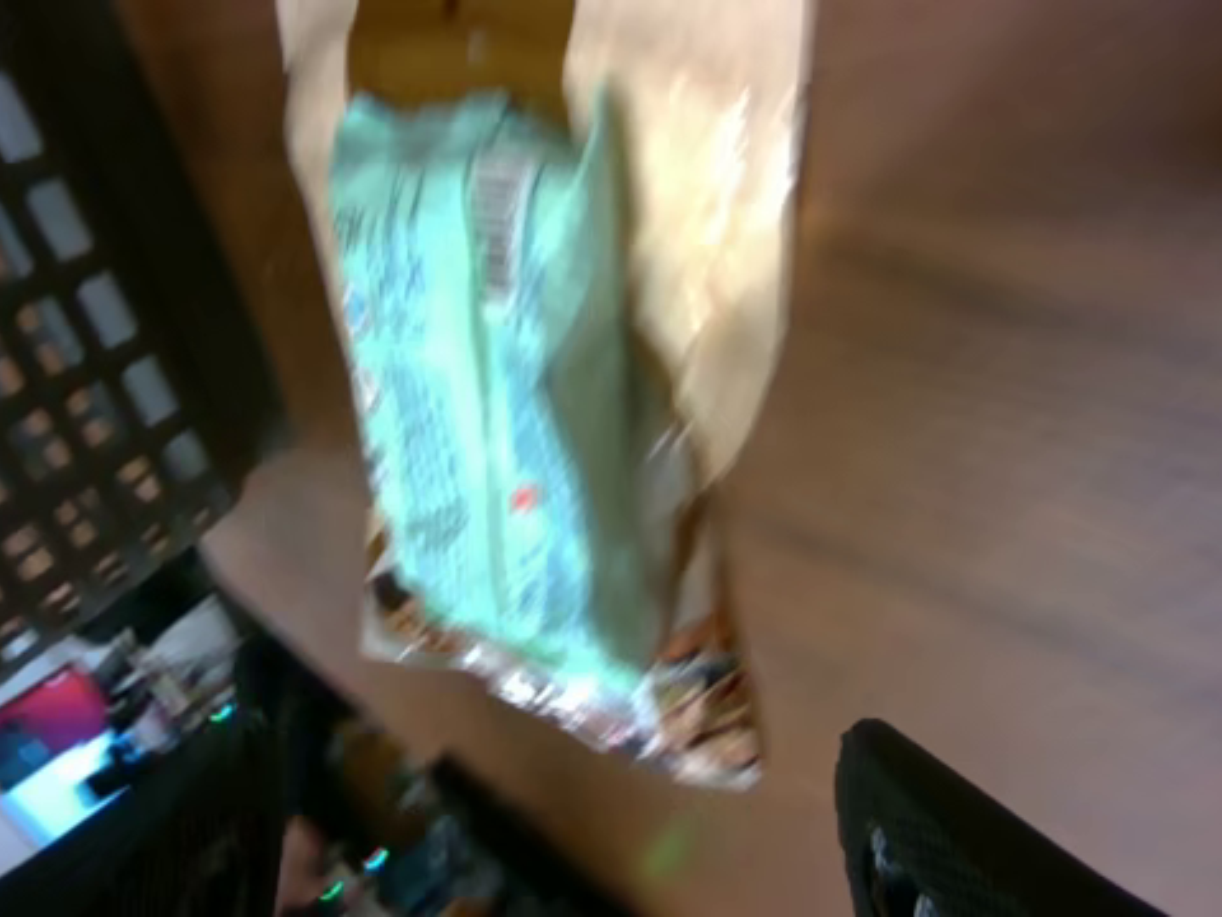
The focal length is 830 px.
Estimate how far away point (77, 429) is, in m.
0.321
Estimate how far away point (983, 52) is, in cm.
11.0
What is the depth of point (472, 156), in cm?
15.4
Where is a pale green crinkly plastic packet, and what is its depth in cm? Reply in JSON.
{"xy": [477, 205], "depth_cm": 14.9}
